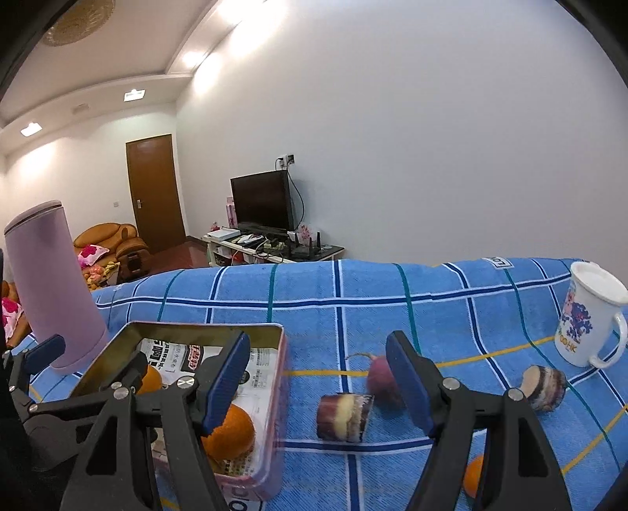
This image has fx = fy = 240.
### Which has the larger distance to the camera, pixel 293,112 or pixel 139,324?
Pixel 293,112

### Can you tell if pixel 433,330 is more than 12 cm away from the camera? Write 1 for yes and 0 for no.
1

### How far is pixel 368,389 from me, looking through this camera? Report lengths in cm.
17 cm

### Pixel 305,209 — depth? Report lengths in cm.
172 cm

